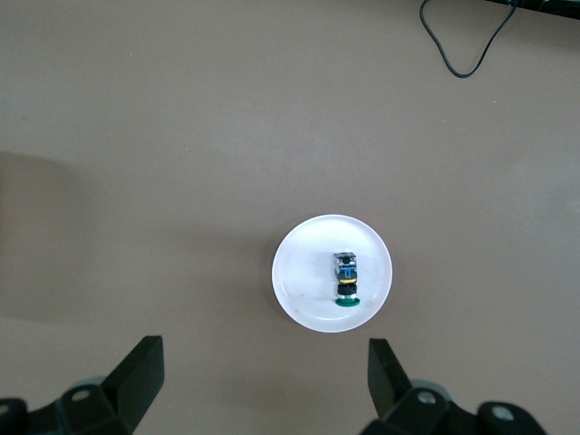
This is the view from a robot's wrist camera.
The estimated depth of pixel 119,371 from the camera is 12.1 centimeters.
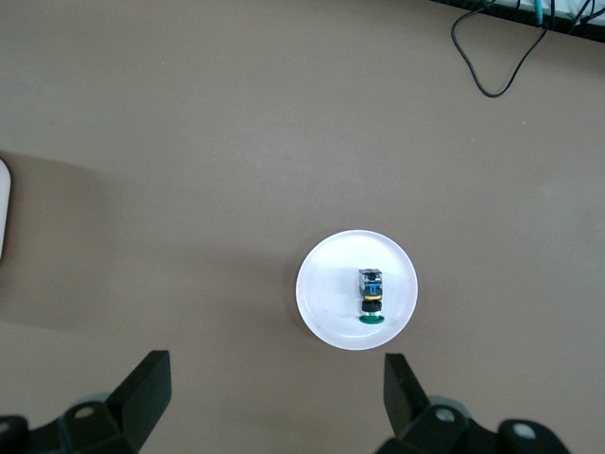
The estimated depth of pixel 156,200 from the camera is 55.9 centimeters.
